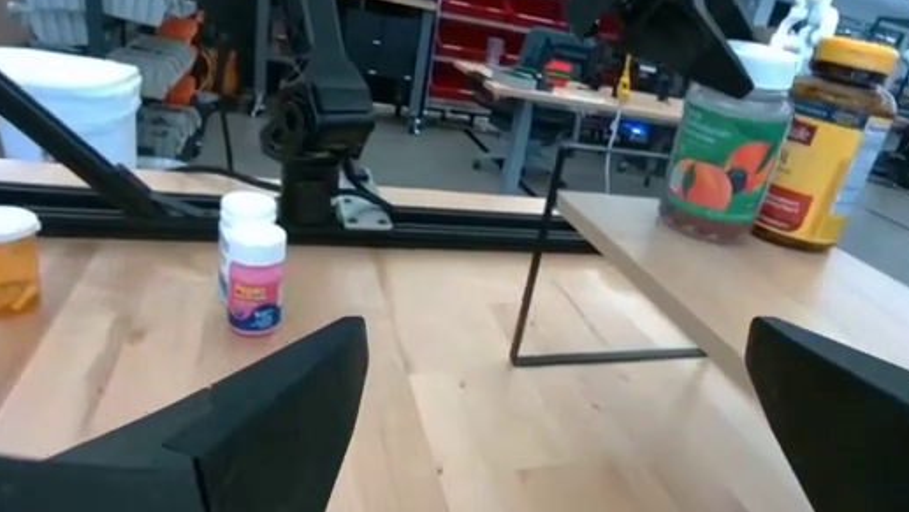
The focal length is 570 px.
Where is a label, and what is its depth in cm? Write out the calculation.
Position in the image: (728, 146)
Endpoints: (710, 219), (735, 117)
Apparent size = √((735 − 710)² + (219 − 117)²) = 105 px
Real size ≈ 6.5 cm
Depth = focal length × real size / apparent size = 570 × 6.5 / 105 = 35.3 cm
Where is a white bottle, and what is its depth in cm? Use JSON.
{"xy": [247, 204], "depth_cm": 43.3}
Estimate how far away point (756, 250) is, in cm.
37.0
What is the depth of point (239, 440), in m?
0.064
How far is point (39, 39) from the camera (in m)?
2.052
